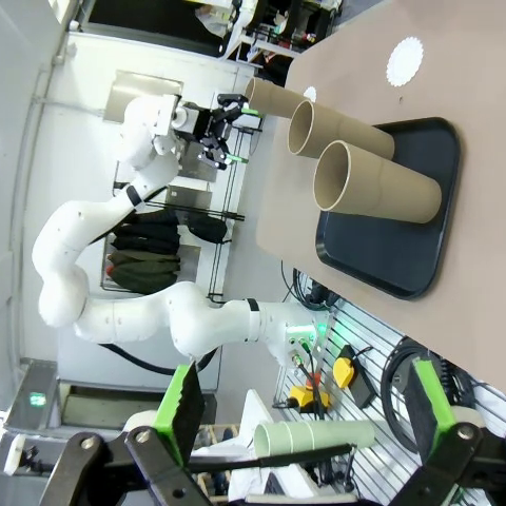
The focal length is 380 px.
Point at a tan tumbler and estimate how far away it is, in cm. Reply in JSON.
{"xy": [356, 181], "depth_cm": 41.4}
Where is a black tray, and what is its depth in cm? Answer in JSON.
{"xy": [391, 255], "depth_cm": 57.3}
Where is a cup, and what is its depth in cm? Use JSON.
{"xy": [274, 100], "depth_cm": 86.0}
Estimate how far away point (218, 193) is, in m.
4.272
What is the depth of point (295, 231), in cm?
90.6
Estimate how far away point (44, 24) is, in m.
2.641
